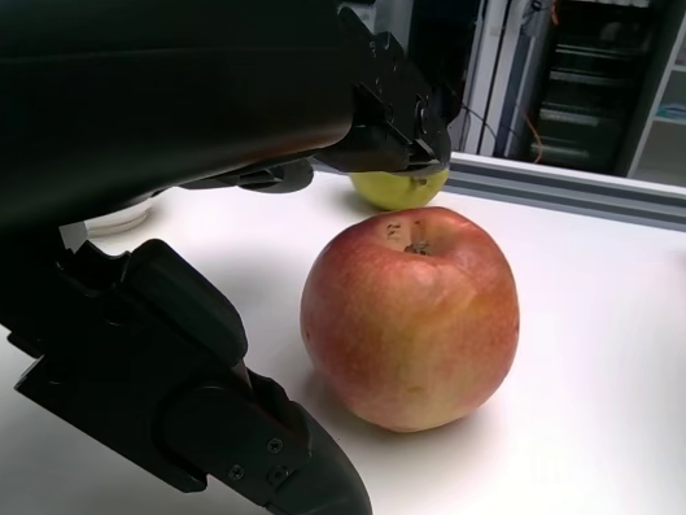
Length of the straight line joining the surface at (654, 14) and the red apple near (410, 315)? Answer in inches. 150.7 inches
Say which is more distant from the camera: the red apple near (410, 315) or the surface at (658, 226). The surface at (658, 226) is farther.
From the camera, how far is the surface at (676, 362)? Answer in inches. That's 8.3 inches.
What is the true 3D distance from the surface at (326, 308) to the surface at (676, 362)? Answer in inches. I get 6.5 inches.
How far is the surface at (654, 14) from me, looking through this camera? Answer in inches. About 122.8 inches.
